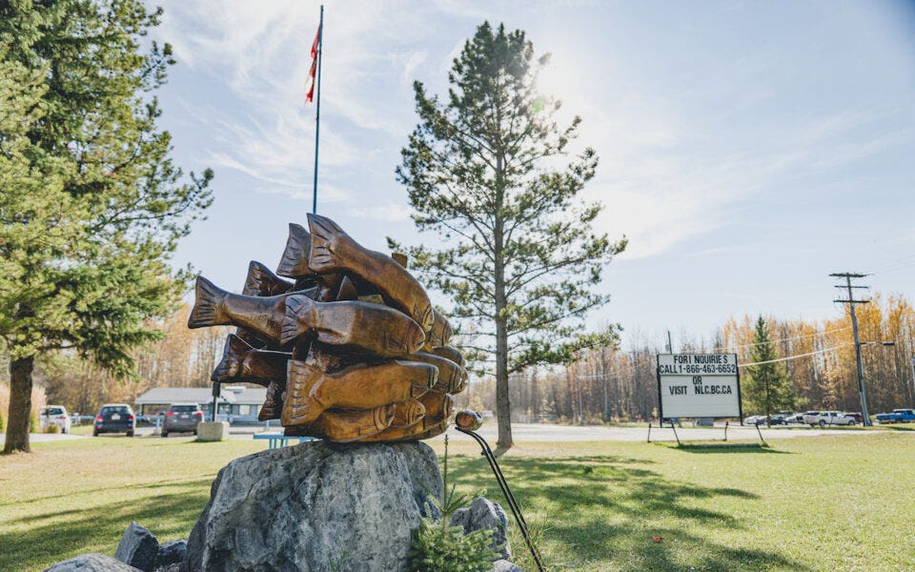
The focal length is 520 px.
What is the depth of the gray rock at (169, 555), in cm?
357.8
